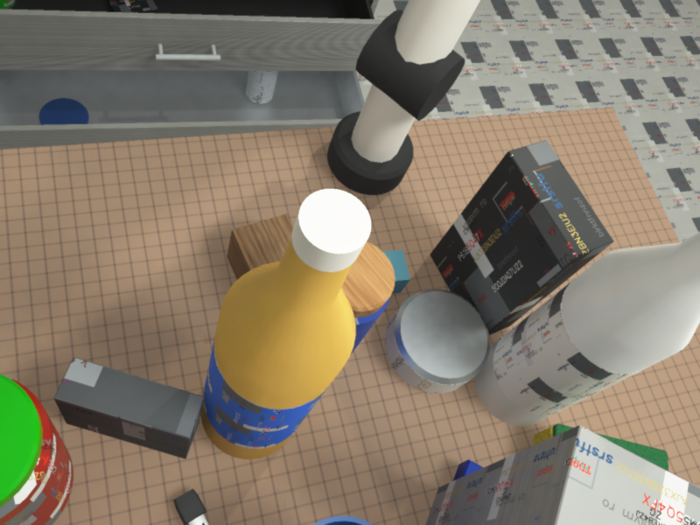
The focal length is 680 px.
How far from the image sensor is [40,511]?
412 mm

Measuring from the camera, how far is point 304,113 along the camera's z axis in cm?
166.4

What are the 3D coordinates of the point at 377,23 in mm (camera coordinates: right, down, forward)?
(58, -500, 1427)

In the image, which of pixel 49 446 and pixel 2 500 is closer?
pixel 2 500

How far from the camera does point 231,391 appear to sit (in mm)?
392

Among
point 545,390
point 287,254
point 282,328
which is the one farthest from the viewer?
point 545,390

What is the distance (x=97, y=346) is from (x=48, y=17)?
0.939 meters

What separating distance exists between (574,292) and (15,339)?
41.0 cm

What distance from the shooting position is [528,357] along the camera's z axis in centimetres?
50.9

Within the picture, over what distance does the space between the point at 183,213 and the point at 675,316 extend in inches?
15.66

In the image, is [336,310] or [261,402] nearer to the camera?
[336,310]

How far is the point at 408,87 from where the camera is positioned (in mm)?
528

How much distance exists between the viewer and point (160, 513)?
0.488 metres

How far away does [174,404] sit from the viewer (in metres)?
0.454

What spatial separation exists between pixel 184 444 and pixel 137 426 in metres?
0.034

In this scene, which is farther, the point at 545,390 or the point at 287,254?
the point at 545,390

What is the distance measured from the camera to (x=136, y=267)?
0.566 meters

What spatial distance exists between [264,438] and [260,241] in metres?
0.164

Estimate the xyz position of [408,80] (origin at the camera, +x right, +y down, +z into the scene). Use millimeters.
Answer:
(45, -140, 526)

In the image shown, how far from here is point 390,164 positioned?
634 mm

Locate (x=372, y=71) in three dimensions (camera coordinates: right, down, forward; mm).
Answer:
(18, -151, 539)

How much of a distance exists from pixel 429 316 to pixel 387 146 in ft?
0.515

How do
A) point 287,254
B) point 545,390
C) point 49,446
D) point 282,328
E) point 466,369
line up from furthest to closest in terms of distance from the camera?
point 466,369, point 545,390, point 49,446, point 282,328, point 287,254
